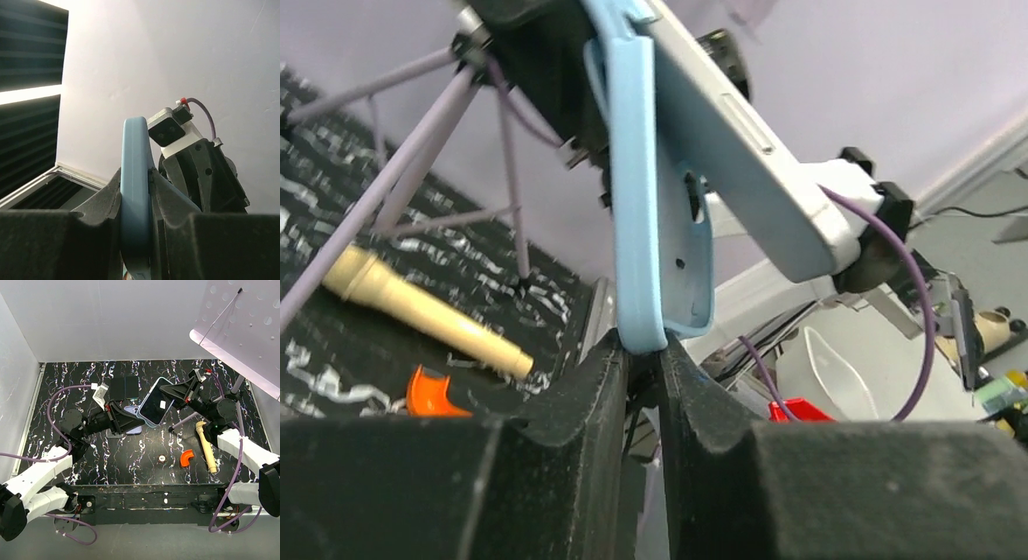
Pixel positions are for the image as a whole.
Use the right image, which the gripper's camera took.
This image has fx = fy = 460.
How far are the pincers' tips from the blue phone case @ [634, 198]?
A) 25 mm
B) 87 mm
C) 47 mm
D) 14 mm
C
